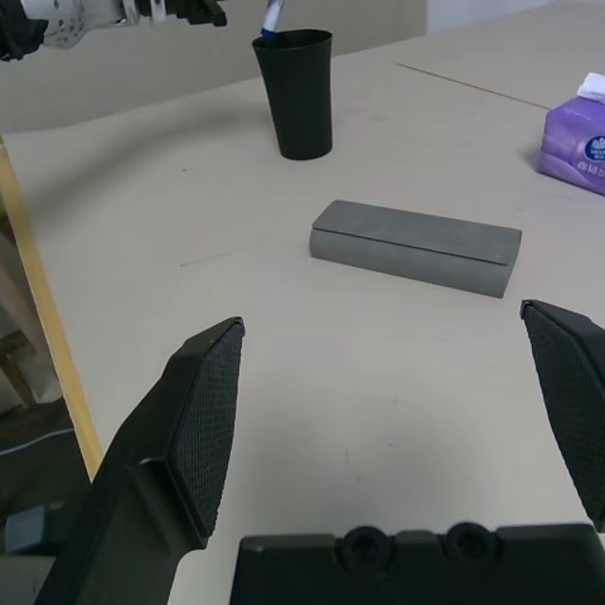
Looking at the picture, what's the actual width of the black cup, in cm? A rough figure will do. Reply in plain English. 6 centimetres wide.
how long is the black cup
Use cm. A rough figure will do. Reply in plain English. My estimate is 14 centimetres.
